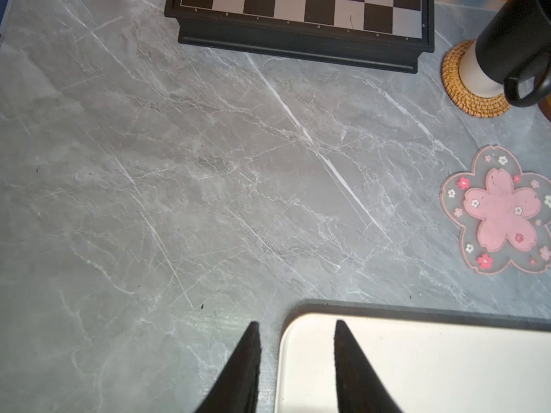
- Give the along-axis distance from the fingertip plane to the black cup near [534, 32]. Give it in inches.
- About 7.8 inches.
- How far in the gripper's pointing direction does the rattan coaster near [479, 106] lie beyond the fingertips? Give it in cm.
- About 26.2 centimeters.
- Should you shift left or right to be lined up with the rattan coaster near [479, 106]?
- Right.
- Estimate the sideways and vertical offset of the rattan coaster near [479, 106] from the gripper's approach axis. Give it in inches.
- Right 9.6 inches and up 2.2 inches.
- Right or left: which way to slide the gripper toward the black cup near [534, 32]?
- Right.
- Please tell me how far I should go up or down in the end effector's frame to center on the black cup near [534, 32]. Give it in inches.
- Up 4.9 inches.
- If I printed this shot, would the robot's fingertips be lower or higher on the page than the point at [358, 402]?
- Higher.
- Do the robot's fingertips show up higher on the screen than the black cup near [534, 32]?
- No.
